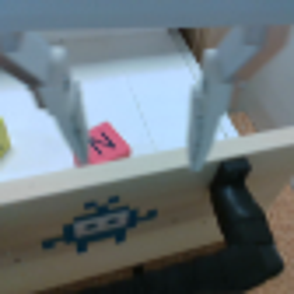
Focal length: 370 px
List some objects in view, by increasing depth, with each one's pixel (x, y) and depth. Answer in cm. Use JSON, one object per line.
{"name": "wooden drawer", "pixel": [68, 225], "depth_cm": 26.3}
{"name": "pink letter block", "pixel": [106, 145], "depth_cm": 29.3}

